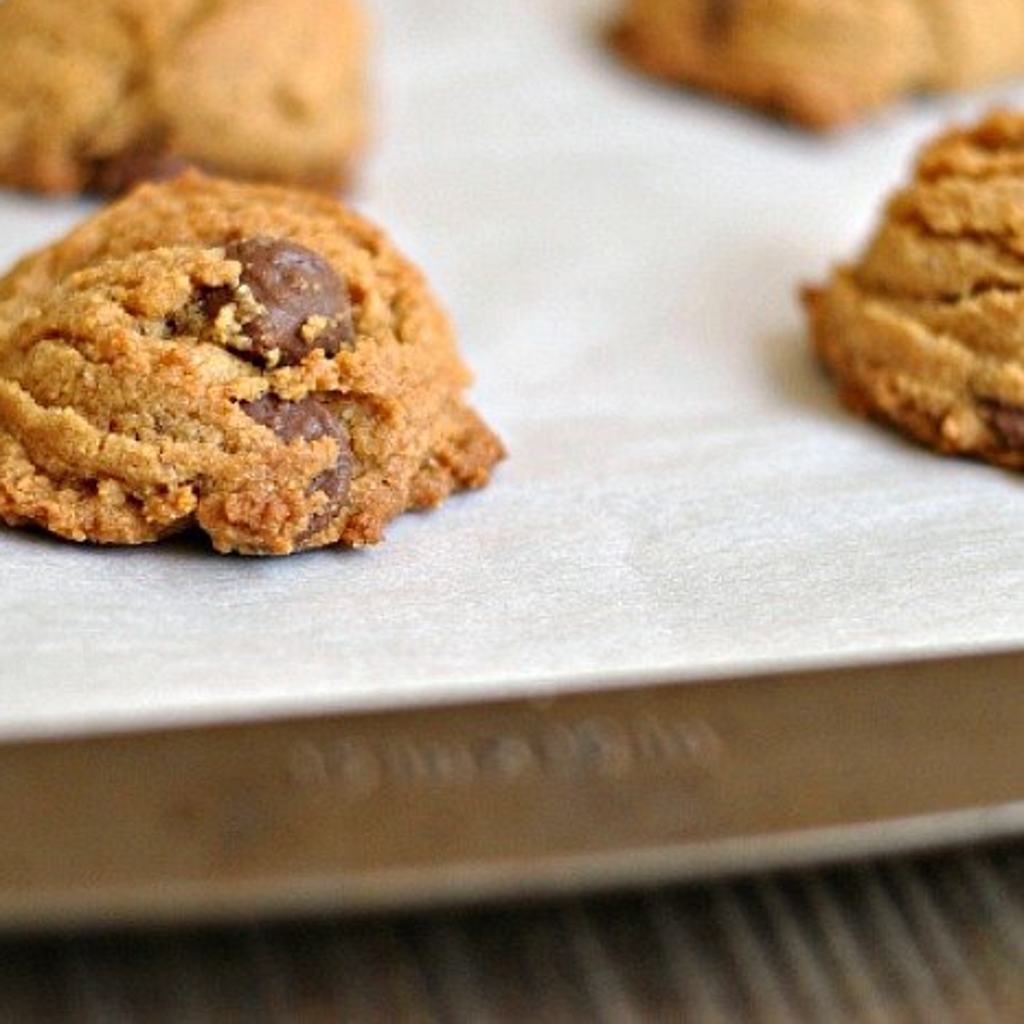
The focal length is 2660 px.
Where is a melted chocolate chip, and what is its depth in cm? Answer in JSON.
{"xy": [286, 301], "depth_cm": 24.6}
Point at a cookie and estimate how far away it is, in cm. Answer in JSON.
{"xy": [207, 380], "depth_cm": 24.2}
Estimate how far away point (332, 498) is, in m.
0.24
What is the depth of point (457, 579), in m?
0.24
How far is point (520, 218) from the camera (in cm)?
31.5
